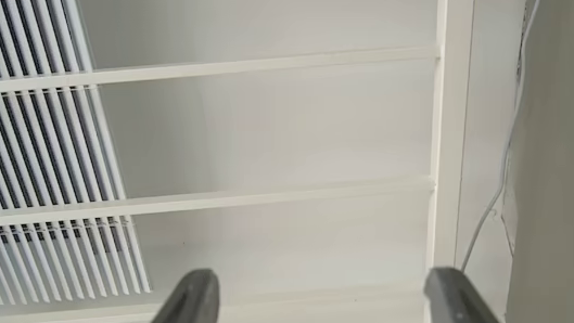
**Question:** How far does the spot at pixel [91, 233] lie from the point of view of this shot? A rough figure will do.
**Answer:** Roughly 0.90 meters from the viewpoint.

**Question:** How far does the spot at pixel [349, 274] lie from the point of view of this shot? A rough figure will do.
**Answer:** Roughly 1.12 meters from the viewpoint.

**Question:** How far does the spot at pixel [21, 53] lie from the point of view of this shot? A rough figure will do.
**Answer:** Roughly 0.79 meters from the viewpoint.

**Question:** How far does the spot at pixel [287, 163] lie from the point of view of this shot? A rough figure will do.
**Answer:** Roughly 1.06 meters from the viewpoint.

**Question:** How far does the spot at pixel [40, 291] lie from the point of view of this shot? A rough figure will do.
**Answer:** Roughly 0.95 meters from the viewpoint.

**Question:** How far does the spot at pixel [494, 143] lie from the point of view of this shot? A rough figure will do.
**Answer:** Roughly 1.01 meters from the viewpoint.

